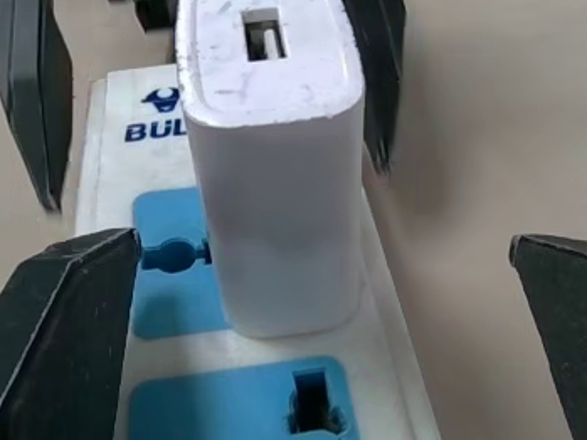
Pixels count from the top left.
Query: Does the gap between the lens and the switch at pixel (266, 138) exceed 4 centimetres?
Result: Yes
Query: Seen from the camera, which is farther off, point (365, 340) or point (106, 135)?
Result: Point (106, 135)
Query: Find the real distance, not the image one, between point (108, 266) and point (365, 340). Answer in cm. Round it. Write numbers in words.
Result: Five centimetres
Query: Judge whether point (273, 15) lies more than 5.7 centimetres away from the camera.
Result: Yes
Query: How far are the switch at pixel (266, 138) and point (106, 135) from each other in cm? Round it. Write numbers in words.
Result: Eight centimetres
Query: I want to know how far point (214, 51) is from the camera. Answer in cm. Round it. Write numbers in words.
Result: Nine centimetres
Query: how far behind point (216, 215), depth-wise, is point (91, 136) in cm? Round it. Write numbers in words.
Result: Five centimetres
